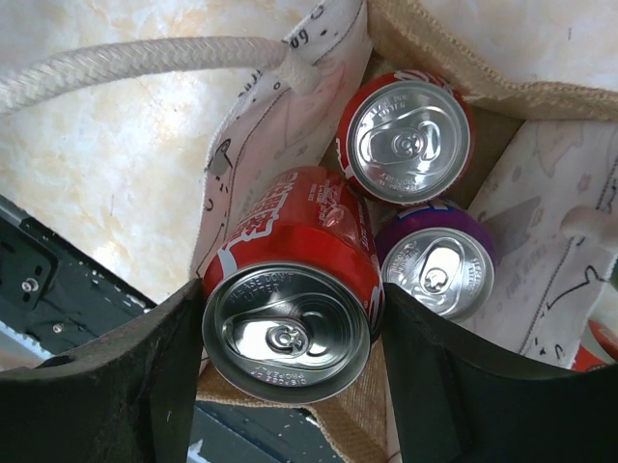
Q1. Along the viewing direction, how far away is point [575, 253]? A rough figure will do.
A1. 150 mm

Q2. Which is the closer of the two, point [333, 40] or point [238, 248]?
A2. Point [238, 248]

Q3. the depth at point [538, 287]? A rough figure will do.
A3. 171 mm

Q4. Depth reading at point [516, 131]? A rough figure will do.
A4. 260 mm

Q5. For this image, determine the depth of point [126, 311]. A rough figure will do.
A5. 359 mm

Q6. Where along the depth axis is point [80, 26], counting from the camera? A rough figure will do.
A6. 290 mm

